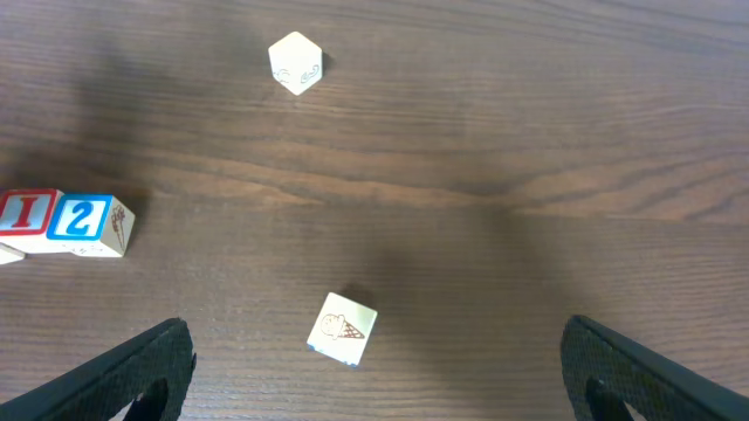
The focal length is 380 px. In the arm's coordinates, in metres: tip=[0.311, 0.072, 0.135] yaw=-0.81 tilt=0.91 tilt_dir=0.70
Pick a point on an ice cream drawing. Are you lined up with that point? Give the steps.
Ice cream drawing: at (336, 328)
Where the gripper would land, going straight down: (351, 381)
Error right in the image ≈ -0.010 m
Error up in the image ≈ 0.025 m
Image right, in the arm's axes = (cos(yaw), sin(yaw)) = (cos(-0.81), sin(-0.81)) = (0.689, -0.724)
Image up, in the arm's axes = (-sin(yaw), cos(yaw)) = (0.724, 0.689)
Move = error right · image right + error up · image up = -0.010 · (0.689, -0.724) + 0.025 · (0.724, 0.689) = (0.011, 0.024) m
Target = tip + move = (0.311, 0.072) + (0.011, 0.024) = (0.322, 0.096) m
Distance to move = √(0.011² + 0.024²) = 0.026 m
Lined up (within 0.02 m)? 0.026 ≥ 0.02, so no
